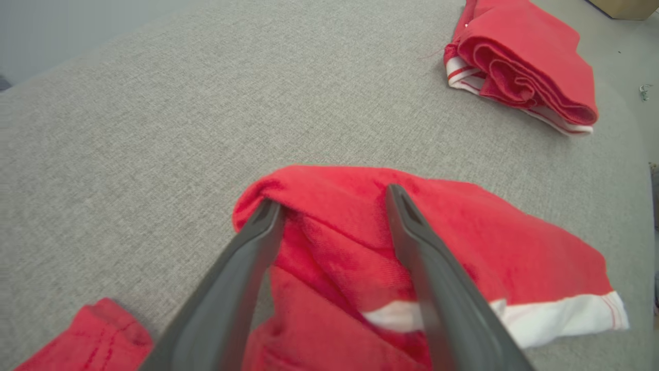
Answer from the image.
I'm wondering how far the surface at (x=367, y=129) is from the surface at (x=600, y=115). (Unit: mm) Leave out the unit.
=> 259
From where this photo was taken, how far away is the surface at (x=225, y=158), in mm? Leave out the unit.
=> 143
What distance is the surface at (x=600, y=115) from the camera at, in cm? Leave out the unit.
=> 23.9
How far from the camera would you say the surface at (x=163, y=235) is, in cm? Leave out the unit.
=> 11.7
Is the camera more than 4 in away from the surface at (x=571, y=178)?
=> Yes
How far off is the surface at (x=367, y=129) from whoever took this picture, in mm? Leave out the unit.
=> 170
